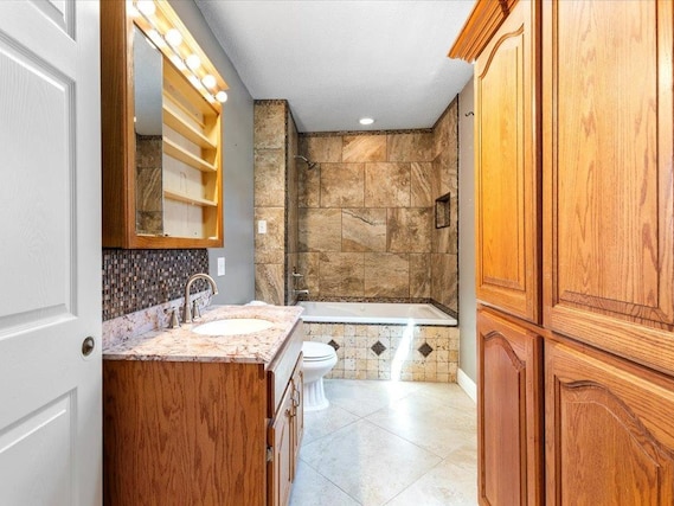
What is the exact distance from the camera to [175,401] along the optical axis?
0.99m

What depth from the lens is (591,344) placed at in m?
0.78

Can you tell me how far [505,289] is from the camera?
1.16 m

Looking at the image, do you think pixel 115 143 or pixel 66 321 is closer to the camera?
pixel 66 321

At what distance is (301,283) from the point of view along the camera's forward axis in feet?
12.9

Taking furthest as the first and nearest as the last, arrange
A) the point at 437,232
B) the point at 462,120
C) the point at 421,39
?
the point at 437,232, the point at 462,120, the point at 421,39

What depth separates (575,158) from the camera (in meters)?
0.82

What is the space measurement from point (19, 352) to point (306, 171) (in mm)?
3462

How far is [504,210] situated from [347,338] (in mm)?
2149

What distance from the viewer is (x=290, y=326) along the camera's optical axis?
1.44 metres

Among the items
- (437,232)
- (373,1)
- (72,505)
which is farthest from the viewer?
(437,232)

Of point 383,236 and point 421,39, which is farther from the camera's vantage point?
point 383,236

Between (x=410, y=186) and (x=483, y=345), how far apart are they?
275cm

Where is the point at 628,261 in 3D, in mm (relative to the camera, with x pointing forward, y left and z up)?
(683, -571, -16)

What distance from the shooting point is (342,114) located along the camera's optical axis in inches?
132

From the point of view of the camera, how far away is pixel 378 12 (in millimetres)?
1884

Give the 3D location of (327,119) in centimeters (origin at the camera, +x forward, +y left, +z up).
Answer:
(348, 11, 140)

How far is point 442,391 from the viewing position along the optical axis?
2.82 metres

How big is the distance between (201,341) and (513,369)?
1.04 meters

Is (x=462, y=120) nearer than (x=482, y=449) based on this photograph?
No

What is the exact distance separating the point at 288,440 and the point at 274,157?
2.35 meters

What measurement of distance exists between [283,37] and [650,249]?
85.7 inches

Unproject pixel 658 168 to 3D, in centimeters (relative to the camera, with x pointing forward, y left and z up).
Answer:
(62, -57, 15)
